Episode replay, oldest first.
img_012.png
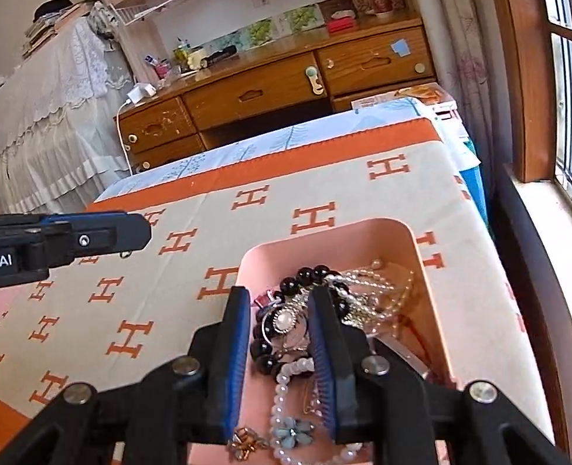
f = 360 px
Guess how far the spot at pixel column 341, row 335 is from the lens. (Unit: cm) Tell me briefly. Roughly 9.5 centimeters.
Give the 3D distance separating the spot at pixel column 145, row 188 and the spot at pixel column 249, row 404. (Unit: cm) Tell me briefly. Roughly 51.0 centimeters in a straight line.
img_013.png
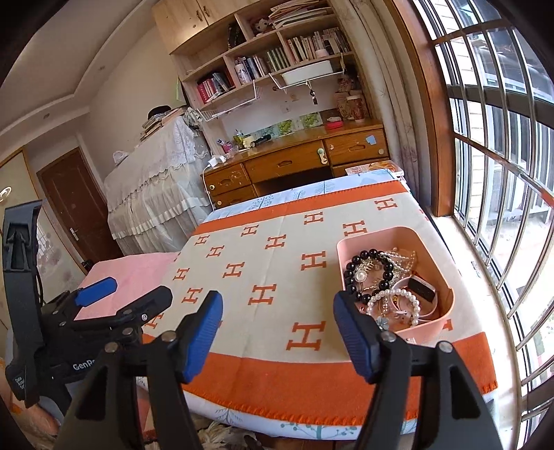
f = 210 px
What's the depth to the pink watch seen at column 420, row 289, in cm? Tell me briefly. About 21.8 centimeters from the camera.
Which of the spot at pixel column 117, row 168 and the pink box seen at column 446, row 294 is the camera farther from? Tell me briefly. It's the spot at pixel column 117, row 168.
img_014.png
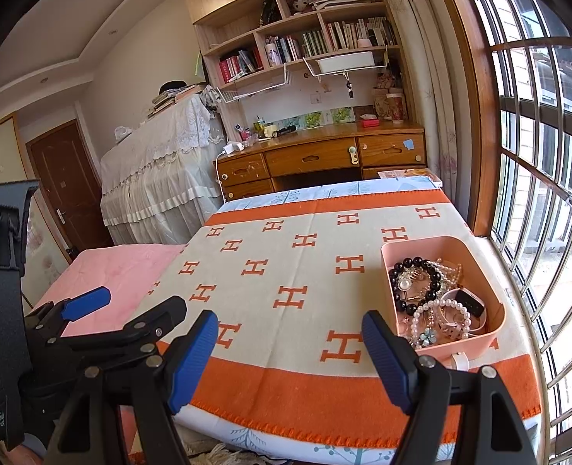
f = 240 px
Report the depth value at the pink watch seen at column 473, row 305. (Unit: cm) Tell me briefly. Maybe 20.3 centimeters.
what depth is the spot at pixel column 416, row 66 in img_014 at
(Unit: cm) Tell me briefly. 73.1 centimeters from the camera.
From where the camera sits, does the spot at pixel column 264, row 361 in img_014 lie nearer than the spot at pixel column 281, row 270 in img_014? Yes
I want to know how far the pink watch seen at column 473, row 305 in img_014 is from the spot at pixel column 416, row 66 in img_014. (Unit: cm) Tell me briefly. ~103.9 centimeters
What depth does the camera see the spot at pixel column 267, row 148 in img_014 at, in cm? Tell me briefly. The depth is 121.0 centimeters.
